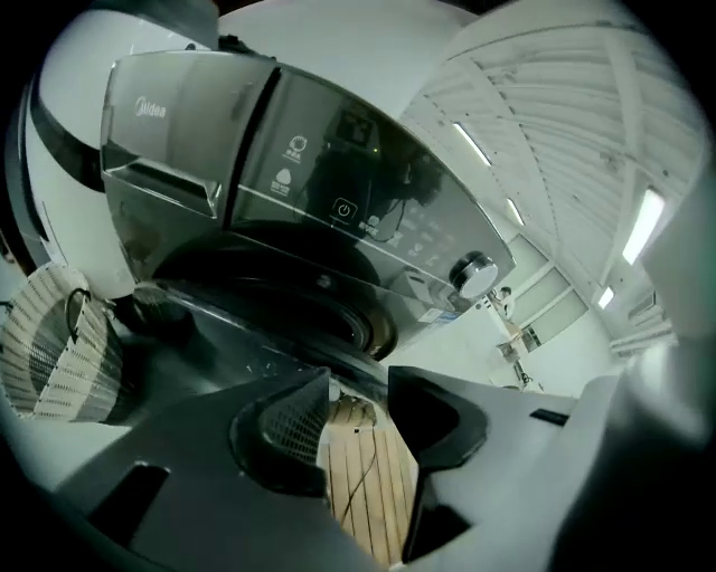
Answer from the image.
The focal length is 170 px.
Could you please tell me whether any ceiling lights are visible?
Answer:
Yes, several are visible.
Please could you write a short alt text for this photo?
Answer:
Wrist-camera view of a Midea washing machine.
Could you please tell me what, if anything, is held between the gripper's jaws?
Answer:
Nothing; the jaws look empty.
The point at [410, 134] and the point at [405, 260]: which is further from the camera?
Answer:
the point at [405, 260]
